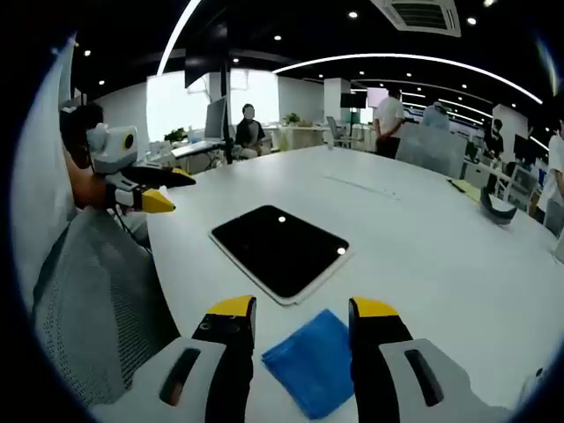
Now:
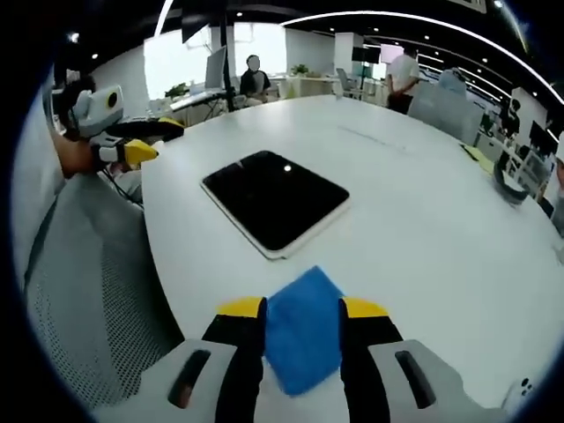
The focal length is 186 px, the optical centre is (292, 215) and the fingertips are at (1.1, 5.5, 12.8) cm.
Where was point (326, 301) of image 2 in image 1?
[337, 338]
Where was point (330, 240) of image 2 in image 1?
[336, 286]
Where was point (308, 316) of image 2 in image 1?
[323, 351]
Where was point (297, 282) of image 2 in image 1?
[309, 324]
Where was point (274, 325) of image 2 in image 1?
[291, 361]
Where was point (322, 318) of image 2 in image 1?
[336, 352]
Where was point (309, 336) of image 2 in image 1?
[325, 368]
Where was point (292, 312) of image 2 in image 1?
[306, 350]
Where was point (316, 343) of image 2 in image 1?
[332, 373]
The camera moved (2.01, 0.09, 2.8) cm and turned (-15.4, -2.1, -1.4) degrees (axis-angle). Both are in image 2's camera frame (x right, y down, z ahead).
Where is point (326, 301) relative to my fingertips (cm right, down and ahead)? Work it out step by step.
Same point in image 1: (337, 338)
Lens distortion: too large to triangulate
Depth by eye ≈ 15.8 cm
Right of the camera ≈ 3.2 cm
Down from the camera ≈ 8.0 cm
Offset = (right, down, depth) − fingertips = (3.2, 8.0, 15.8) − (1.1, 5.5, 12.8) = (2.1, 2.5, 3.0) cm
Between the fingers? no
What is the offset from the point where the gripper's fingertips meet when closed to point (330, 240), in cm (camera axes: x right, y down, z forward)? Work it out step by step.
Same point in image 1: (336, 286)
Lens distortion: small
Corrected for the turn = (336, 286) rotated by (15.4, 2.1, 1.4) degrees = (339, 234)
Parallax in x = 339 − 330 = 9 px, too small to triangulate
Depth by eye ≈ 22.7 cm
Right of the camera ≈ 4.8 cm
Down from the camera ≈ 3.0 cm
Offset = (right, down, depth) − fingertips = (4.8, 3.0, 22.7) − (1.1, 5.5, 12.8) = (3.7, -2.5, 9.9) cm
Between the fingers? no
